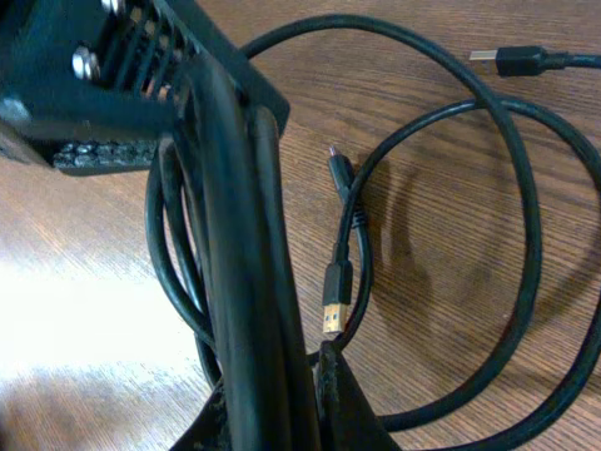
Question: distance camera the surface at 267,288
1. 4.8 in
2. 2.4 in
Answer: 2

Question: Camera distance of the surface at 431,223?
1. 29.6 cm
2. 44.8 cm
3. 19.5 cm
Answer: 3

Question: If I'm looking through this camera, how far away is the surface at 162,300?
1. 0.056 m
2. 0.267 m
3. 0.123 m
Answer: 2

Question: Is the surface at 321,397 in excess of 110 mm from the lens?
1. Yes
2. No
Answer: 2

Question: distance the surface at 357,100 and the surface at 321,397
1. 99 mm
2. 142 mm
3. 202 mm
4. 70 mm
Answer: 3

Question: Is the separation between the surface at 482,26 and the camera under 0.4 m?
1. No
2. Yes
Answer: 2

